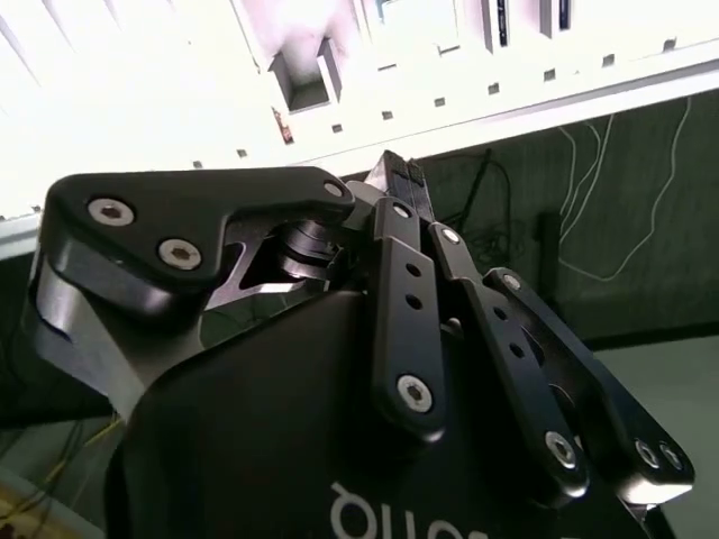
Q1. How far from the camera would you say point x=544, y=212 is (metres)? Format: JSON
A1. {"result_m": 1.358}

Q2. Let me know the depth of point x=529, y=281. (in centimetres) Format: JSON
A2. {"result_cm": 153.5}

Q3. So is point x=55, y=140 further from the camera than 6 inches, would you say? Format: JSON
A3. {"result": true}

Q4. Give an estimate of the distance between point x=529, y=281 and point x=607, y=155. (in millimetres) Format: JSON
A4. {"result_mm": 478}

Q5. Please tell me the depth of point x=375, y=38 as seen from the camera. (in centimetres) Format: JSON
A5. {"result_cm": 28.9}

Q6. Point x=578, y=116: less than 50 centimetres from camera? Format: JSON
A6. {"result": true}

